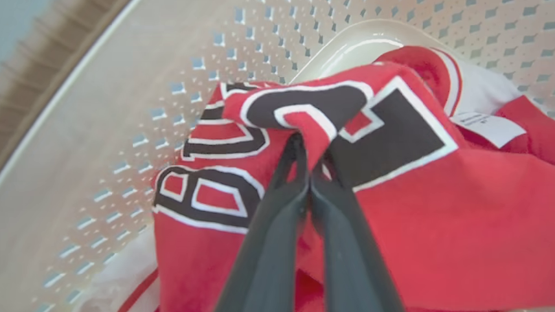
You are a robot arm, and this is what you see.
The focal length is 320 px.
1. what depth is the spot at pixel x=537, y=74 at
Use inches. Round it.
7 in.
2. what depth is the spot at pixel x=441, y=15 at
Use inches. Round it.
7 in.
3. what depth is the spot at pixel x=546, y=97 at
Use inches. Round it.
7 in.
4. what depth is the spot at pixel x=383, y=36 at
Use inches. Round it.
9 in.
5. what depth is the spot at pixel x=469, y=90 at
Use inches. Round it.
8 in.
